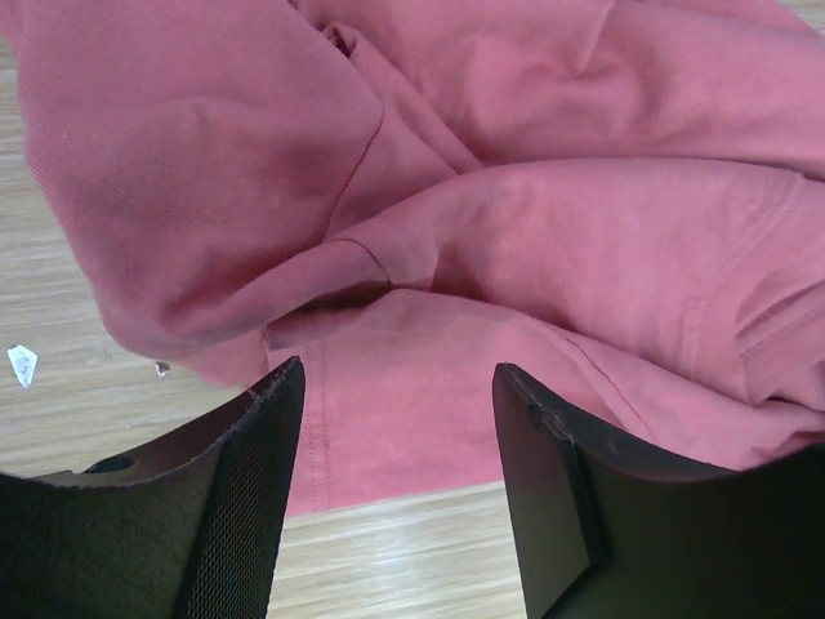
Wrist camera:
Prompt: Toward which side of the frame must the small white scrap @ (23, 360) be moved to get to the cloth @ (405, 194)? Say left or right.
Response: right

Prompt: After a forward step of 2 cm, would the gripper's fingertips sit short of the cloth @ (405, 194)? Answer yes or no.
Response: yes

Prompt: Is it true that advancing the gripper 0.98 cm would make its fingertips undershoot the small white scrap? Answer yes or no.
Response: yes

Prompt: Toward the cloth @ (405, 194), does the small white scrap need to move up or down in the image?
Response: up

